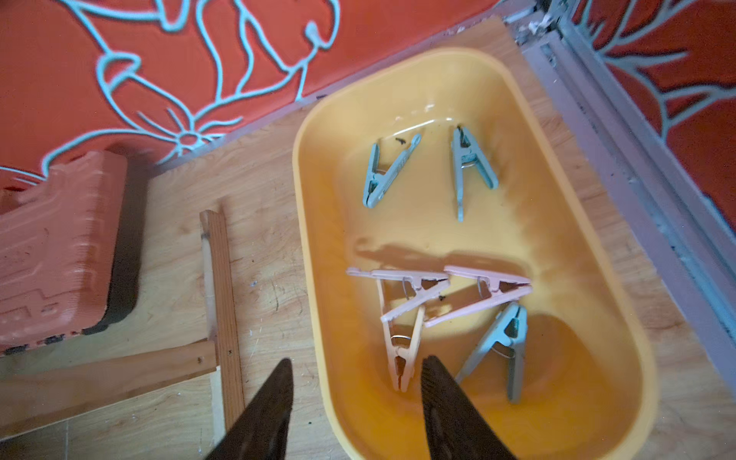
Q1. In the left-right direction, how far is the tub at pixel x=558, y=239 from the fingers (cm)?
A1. right by 12.0 centimetres

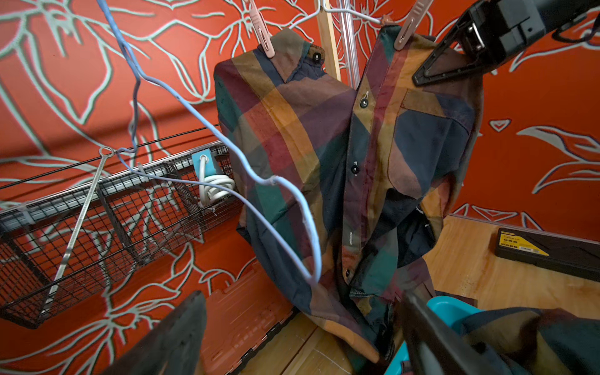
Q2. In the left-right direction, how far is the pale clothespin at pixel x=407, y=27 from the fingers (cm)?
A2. right by 13.3 centimetres

